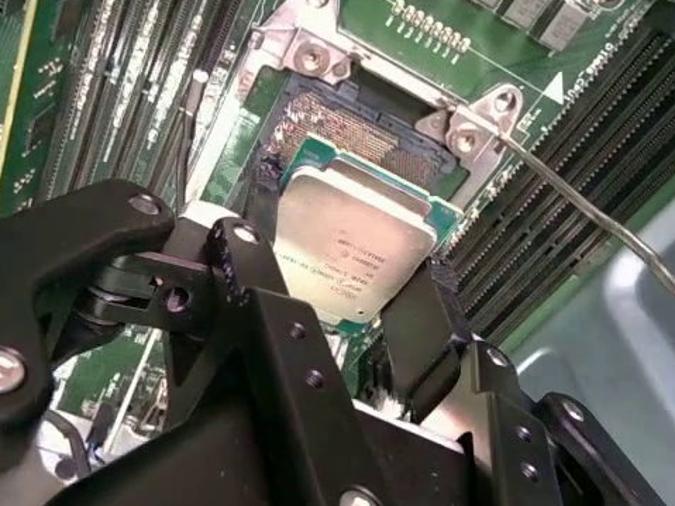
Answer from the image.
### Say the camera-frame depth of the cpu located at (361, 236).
The cpu located at (361, 236) sits about 14.5 cm away.

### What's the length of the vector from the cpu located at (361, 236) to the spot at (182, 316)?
The distance is about 5.6 cm.

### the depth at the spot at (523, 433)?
Roughly 9.7 cm.

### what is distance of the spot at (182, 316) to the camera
Its depth is about 10.6 cm.

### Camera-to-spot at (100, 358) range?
Its depth is about 20.5 cm.

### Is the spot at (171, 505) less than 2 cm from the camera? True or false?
false

